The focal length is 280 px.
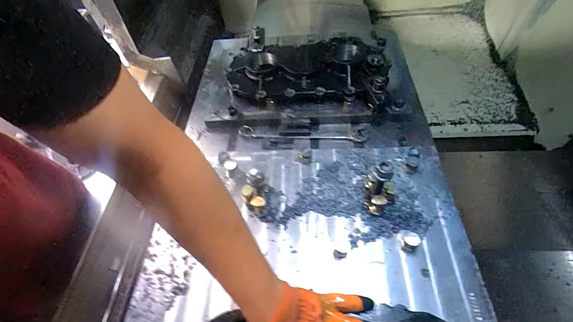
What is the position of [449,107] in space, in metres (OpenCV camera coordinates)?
(0.755, -0.250, 1.314)

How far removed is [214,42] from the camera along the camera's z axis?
3.142 ft

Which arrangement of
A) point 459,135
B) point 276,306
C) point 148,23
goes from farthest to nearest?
1. point 459,135
2. point 148,23
3. point 276,306

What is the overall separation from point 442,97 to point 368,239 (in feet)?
3.644

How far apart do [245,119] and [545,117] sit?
1.276 metres

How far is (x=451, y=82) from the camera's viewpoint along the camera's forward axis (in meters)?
1.334

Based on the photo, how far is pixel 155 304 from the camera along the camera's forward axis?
19.35 inches

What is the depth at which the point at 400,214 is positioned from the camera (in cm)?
51.1

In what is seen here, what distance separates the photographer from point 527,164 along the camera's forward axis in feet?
3.203

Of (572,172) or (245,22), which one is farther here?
(245,22)

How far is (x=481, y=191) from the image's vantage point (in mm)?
986

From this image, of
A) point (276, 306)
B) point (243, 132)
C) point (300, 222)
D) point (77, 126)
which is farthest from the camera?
point (243, 132)

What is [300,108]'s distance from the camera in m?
0.701

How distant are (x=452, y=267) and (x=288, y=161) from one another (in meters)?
0.352

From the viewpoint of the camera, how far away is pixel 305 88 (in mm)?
693

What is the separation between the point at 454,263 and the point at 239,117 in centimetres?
53.7

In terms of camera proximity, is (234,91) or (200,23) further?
(200,23)

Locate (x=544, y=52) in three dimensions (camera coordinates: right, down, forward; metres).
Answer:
(1.119, -0.473, 1.230)

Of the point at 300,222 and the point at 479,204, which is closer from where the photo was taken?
the point at 300,222

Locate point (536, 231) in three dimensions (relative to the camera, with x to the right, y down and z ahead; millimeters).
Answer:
(749, 211, 851)

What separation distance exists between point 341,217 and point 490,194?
75.0cm

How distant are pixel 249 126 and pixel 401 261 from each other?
443 mm

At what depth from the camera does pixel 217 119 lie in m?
0.717
